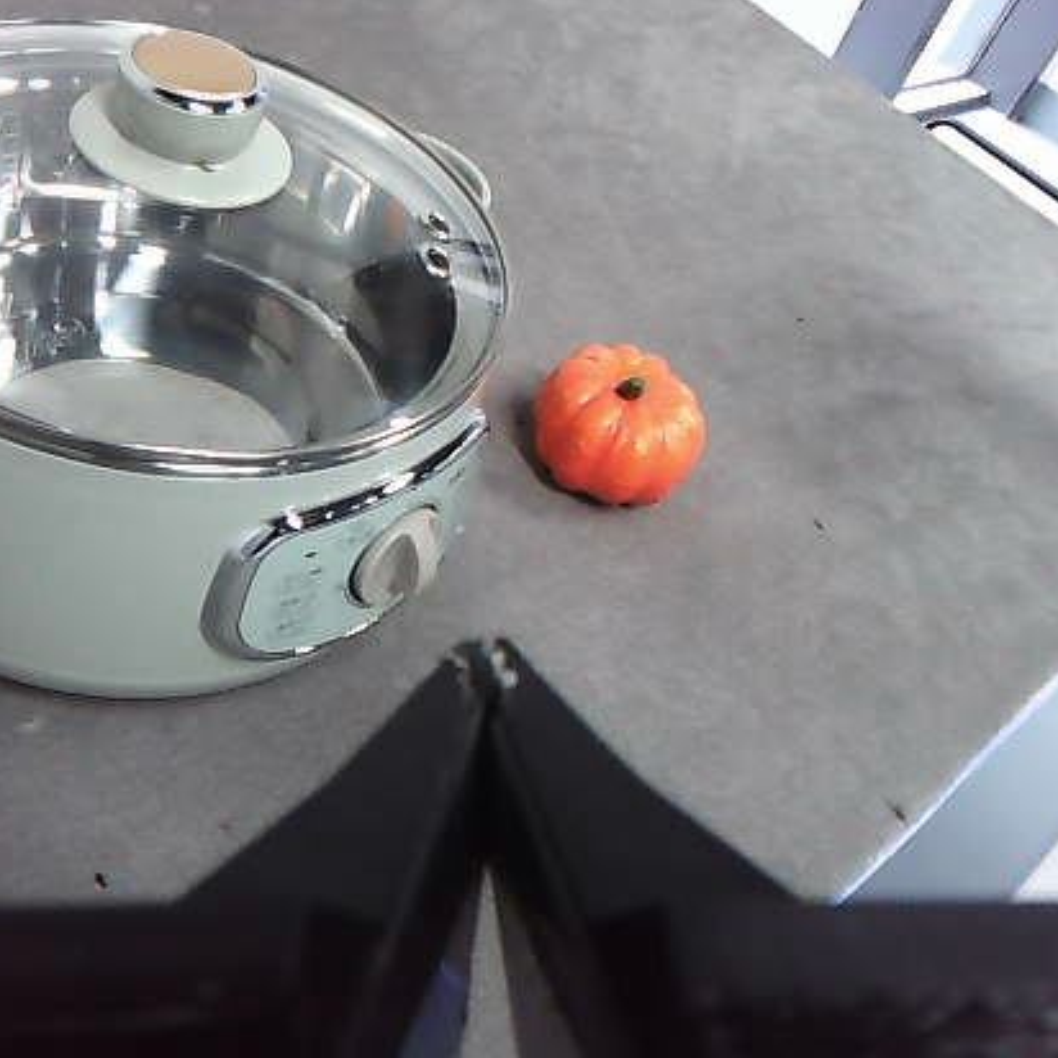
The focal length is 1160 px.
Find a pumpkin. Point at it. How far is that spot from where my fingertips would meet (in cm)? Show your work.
Where the fingertips would meet: at (482, 678), depth ≈ 13.3 cm
Pumpkin: at (620, 424), depth ≈ 54.8 cm
Ahead = object depth - fingertip depth = 54.8 - 13.3 = 41.5 cm
Right of the fingertips ≈ 6.4 cm
Down from the fingertips ≈ -3.5 cm
Straight-line distance = sqrt(ahead^2 + right^2 + down^2) = sqrt(41.5^2 + 6.4^2 + (-3.5)^2) = 42.1 cm
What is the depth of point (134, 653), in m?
0.385
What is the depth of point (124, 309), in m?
0.510
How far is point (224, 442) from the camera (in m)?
0.509
